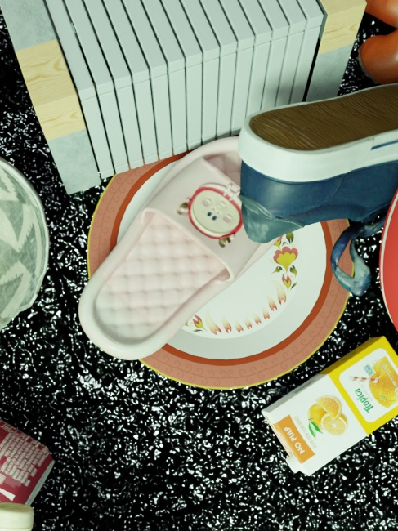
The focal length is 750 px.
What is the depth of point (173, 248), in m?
0.583
